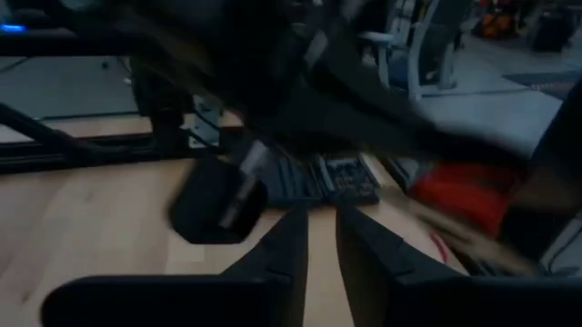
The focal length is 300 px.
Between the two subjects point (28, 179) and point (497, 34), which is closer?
point (28, 179)

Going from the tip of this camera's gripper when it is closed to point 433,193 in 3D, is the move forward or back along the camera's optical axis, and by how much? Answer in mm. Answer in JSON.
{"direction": "forward", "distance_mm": 27}

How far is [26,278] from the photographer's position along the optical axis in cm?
31.7

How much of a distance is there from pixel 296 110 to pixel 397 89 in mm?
1845

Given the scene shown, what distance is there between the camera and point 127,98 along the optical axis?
8.343 ft

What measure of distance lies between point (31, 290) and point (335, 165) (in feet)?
1.325

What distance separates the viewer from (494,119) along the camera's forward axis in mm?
2557

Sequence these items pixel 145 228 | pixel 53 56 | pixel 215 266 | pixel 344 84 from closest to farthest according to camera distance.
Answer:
1. pixel 344 84
2. pixel 215 266
3. pixel 145 228
4. pixel 53 56

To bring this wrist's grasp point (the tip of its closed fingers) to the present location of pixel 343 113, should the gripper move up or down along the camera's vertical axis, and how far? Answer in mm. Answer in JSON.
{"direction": "up", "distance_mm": 43}

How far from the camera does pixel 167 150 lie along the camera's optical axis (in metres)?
0.505

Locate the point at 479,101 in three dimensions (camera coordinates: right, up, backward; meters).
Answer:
(1.851, 0.632, -2.898)

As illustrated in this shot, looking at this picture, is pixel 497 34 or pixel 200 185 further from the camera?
pixel 497 34

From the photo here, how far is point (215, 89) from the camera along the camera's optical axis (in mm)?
151

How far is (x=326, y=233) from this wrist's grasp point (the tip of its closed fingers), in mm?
288

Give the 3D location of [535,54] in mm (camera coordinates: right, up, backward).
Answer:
(3547, 1626, -4270)

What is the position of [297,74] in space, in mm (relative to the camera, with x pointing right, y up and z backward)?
(2, 44, -142)

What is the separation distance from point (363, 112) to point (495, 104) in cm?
334.9

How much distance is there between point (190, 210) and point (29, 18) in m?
0.936

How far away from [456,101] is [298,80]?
322.8 cm

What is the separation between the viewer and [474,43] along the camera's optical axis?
4.732m

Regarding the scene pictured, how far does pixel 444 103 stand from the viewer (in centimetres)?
282.5

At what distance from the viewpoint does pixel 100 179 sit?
1.518ft

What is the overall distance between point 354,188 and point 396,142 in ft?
1.005

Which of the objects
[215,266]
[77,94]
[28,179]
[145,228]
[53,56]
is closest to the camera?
[215,266]

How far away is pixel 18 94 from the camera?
2543 mm

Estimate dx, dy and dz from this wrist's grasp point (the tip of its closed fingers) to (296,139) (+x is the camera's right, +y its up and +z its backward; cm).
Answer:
(-0.9, 3.1, -3.1)

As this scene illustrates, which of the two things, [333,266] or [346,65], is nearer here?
[346,65]
